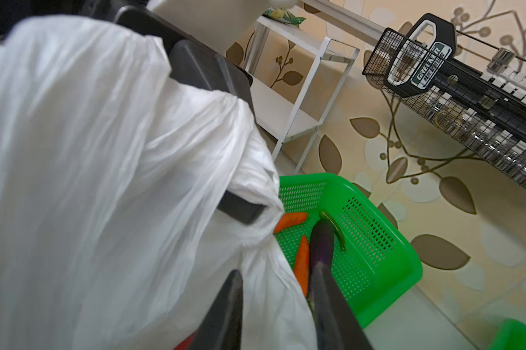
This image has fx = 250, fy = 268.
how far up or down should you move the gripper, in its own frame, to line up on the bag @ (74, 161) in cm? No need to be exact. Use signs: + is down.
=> -6
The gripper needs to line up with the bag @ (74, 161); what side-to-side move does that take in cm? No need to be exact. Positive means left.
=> 5
